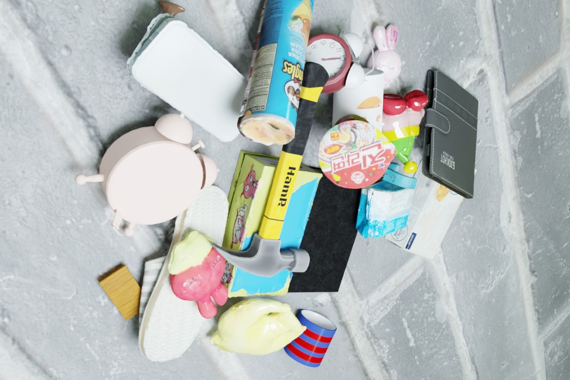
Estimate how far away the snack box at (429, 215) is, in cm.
107.8
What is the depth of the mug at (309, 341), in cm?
101.1
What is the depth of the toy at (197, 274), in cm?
77.8
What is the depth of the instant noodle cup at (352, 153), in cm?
80.3
